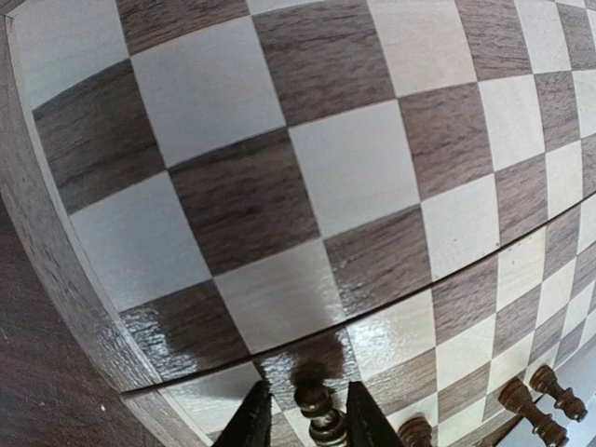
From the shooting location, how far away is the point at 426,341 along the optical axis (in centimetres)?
10.4

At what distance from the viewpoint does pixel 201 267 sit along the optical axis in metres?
0.078

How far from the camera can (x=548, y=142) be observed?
0.301 feet

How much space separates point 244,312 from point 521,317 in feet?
0.396

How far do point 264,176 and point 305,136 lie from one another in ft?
0.046

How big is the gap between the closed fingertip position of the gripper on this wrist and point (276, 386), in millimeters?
12

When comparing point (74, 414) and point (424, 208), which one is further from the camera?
point (74, 414)

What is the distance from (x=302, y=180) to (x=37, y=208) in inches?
2.85

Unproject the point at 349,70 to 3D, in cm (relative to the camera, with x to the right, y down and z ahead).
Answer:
(1.1, -4.1, 7.1)

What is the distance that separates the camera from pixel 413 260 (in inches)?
3.59

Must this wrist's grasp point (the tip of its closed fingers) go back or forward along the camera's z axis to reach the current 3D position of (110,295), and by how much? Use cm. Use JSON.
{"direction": "back", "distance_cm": 1.9}

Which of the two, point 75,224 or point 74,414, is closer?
point 75,224

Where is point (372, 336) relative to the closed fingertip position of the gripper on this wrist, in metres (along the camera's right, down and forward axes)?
(0.020, -0.019, 0.004)

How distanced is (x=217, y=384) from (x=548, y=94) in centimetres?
15.6

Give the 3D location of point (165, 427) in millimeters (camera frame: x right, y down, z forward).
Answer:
(-51, 71, 91)

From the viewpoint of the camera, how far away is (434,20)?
0.071 metres

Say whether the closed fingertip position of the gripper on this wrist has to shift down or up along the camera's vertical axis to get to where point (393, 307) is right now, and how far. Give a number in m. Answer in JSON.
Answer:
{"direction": "up", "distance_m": 0.029}

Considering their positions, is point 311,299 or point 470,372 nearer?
point 311,299

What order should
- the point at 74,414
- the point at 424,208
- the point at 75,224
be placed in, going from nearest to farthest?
the point at 75,224 → the point at 424,208 → the point at 74,414

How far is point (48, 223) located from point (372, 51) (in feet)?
0.318

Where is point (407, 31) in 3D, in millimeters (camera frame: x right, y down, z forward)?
(27, -55, 71)

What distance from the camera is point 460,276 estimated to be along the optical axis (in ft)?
0.321

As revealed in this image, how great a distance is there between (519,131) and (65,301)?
15.4cm

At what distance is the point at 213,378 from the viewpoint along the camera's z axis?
8.8 centimetres

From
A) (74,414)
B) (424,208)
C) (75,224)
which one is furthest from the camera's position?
(74,414)

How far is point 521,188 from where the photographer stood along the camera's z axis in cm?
9.4

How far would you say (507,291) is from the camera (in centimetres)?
10.7
